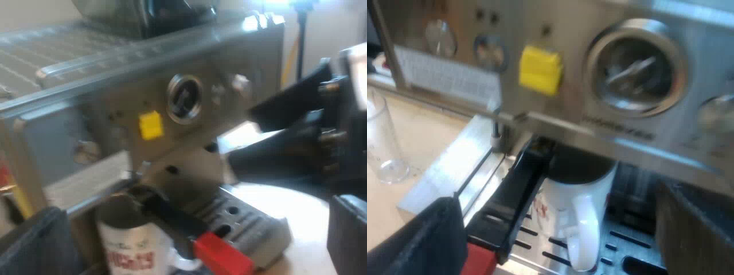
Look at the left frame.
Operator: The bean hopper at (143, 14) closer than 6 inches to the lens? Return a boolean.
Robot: false
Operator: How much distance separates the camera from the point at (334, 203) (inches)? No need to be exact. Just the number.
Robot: 4
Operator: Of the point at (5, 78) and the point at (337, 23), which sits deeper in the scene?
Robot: point at (337, 23)
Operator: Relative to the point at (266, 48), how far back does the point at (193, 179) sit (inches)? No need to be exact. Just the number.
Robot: 6
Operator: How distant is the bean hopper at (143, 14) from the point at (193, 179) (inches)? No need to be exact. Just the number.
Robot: 11
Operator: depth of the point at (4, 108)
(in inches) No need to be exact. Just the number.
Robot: 8
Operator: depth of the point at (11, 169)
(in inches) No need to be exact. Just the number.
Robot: 9
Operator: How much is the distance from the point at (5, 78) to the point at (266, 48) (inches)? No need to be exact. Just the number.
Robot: 10
